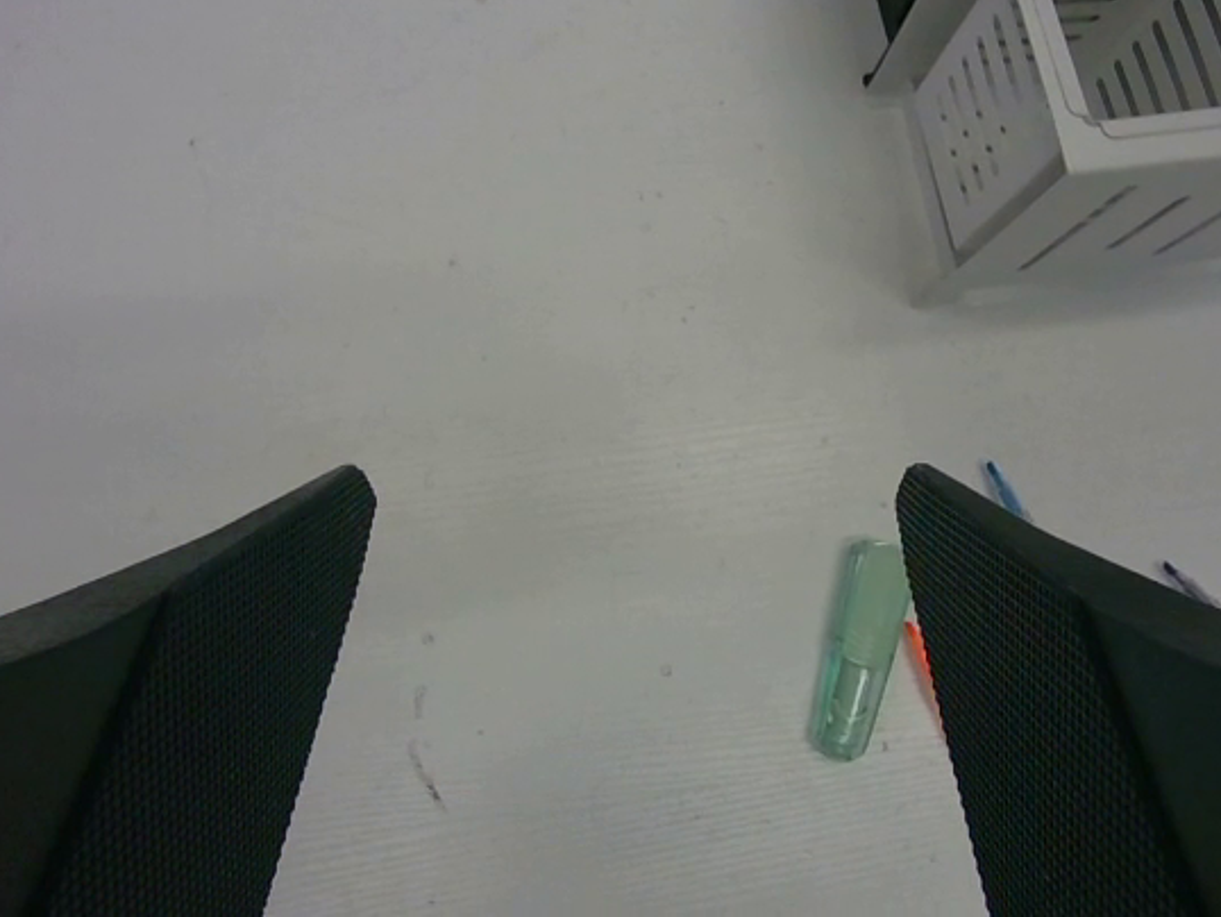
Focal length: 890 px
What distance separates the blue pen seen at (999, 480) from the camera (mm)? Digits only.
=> 376
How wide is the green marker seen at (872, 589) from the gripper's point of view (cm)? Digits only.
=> 2.5
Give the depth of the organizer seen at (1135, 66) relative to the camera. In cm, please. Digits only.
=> 35.3
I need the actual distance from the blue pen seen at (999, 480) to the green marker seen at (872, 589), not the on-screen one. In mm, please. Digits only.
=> 77
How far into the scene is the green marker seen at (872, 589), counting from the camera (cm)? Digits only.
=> 35.1
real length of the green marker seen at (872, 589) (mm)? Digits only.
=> 84
